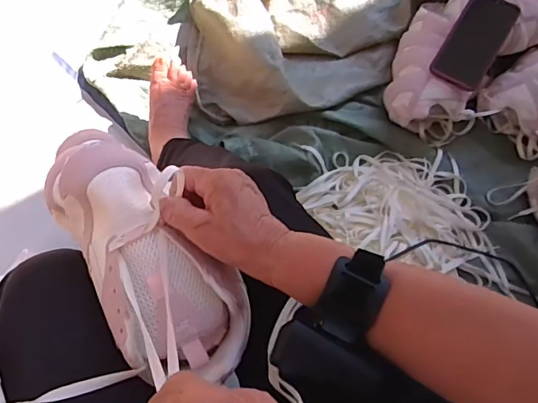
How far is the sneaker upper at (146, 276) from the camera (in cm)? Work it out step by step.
Opposite edges: (88, 129), (214, 381)
Actual size: about 22.6 cm
Apparent size = sqrt((214 - 88)^2 + (381 - 129)^2) = 282 px
Focal length: about 470 px
Distance from the camera = focal length * actual size / apparent size = 470 * 22.6 / 282 = 37.7 cm
